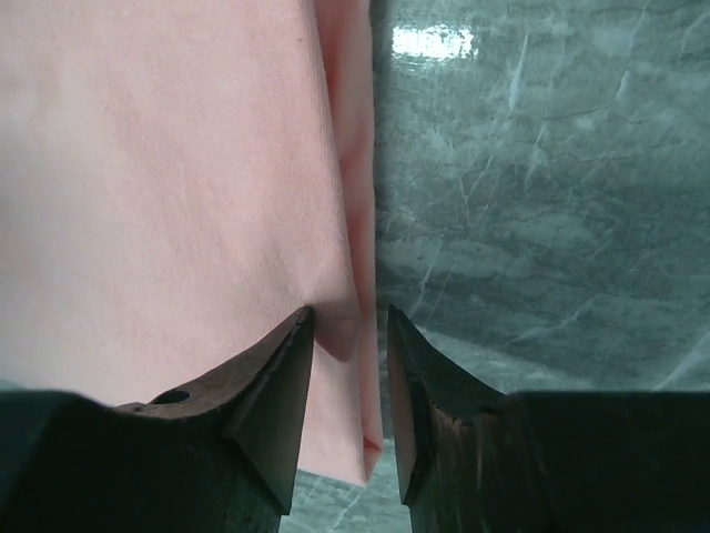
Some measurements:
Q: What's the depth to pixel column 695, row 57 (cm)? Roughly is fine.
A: 10 cm
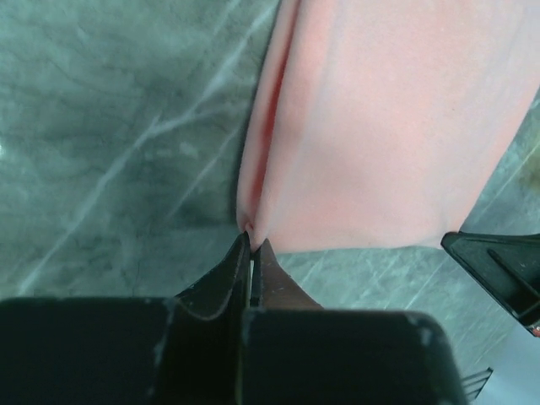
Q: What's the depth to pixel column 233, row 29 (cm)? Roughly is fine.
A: 12 cm
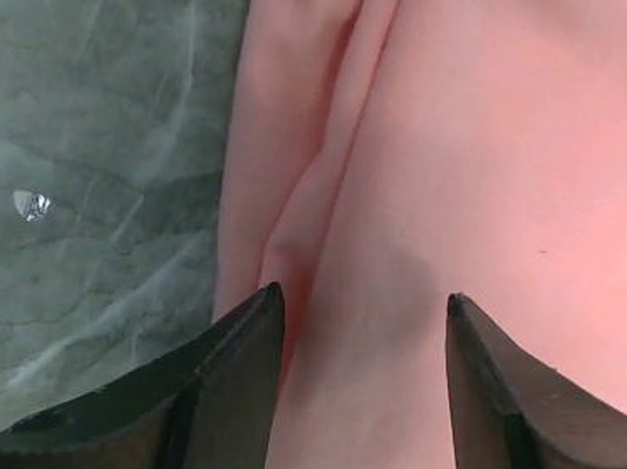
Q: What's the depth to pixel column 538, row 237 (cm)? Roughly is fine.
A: 18 cm
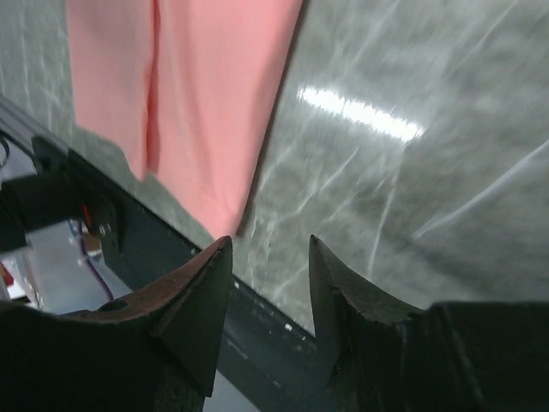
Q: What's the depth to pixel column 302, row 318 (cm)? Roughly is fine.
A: 23 cm
